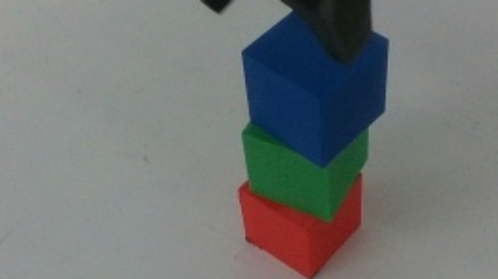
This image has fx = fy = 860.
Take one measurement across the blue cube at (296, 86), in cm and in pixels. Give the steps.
Physical span: about 6.9 cm
Edge pixels: (245, 74), (382, 108)
Span in pixels = sqrt((382 - 245)^2 + (108 - 74)^2) = 141 px
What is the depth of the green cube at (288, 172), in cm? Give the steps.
Physical span: about 5.7 cm
Edge pixels: (247, 169), (355, 177)
Span in pixels = sqrt((355 - 247)^2 + (177 - 169)^2) = 108 px
Depth = focal length * physical span / span in pixels = 860 * 5.7 / 108 = 45.4 cm
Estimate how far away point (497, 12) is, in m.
0.61
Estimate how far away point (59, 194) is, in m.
0.55
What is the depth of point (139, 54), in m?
0.61
